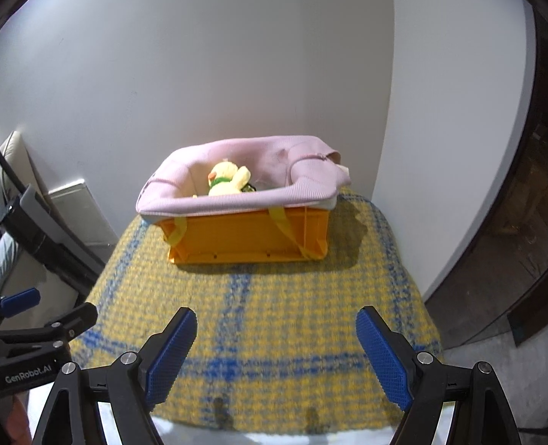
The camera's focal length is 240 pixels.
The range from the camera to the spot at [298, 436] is 7.3in.
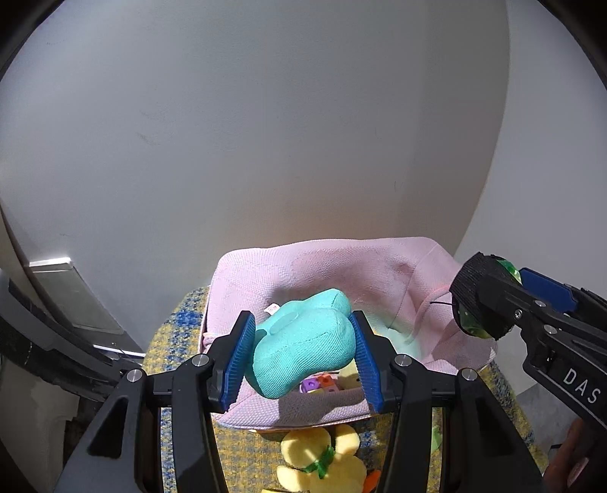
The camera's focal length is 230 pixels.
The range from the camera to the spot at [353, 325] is 4.0in.
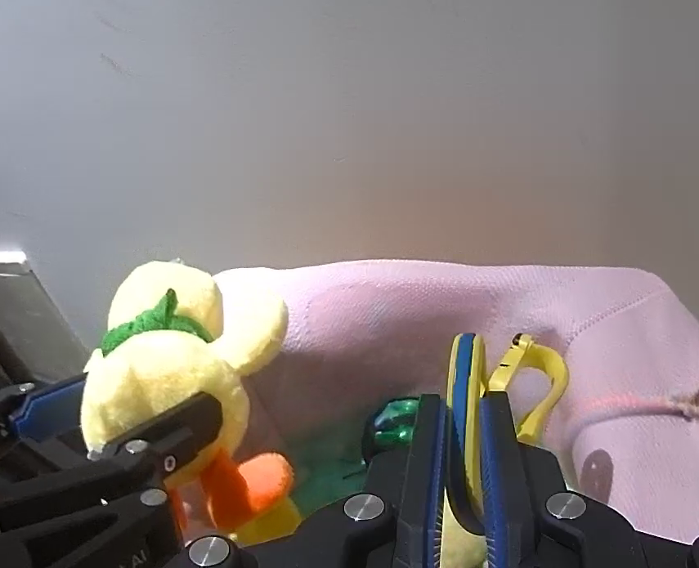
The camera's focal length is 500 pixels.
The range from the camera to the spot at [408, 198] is 14.2in.
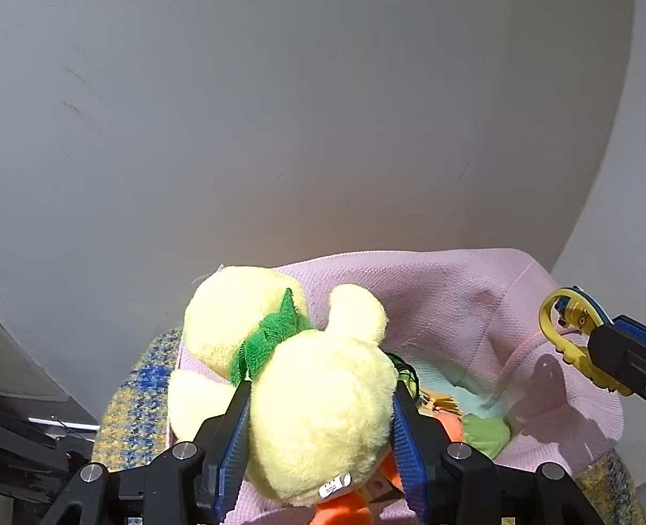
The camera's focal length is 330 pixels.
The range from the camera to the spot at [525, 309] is 8.5in.
